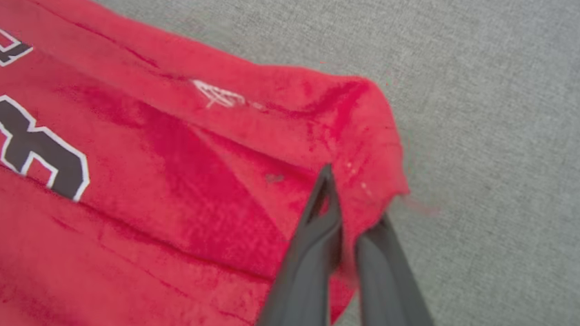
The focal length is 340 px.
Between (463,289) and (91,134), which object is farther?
(91,134)

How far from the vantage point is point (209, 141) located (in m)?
0.178

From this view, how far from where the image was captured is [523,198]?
0.151 meters

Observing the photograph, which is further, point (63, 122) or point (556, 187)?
point (63, 122)

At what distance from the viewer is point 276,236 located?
0.527 ft

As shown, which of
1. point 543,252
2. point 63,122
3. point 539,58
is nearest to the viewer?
point 543,252

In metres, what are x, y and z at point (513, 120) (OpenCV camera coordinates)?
(0.115, -0.022, 0.159)

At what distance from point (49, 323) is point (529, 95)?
0.862ft

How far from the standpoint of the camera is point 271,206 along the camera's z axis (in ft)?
0.535

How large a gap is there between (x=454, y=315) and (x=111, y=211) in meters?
0.172

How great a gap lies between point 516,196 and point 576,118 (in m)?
0.056

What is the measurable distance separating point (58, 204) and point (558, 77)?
0.269 metres

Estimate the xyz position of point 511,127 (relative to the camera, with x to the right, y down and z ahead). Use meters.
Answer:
(0.113, -0.018, 0.158)

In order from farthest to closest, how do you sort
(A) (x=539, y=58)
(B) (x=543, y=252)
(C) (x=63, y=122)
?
(C) (x=63, y=122)
(A) (x=539, y=58)
(B) (x=543, y=252)

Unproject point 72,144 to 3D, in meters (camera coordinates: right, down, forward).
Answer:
(-0.114, -0.010, 0.193)

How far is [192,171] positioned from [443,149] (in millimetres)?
126

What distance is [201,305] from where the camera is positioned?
16.0 centimetres

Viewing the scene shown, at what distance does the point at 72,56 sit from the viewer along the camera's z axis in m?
0.197

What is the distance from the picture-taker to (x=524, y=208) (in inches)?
5.89

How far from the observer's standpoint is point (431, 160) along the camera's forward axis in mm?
161

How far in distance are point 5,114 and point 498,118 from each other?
0.869 feet

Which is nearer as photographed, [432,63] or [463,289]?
[463,289]

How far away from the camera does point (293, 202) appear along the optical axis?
0.517ft
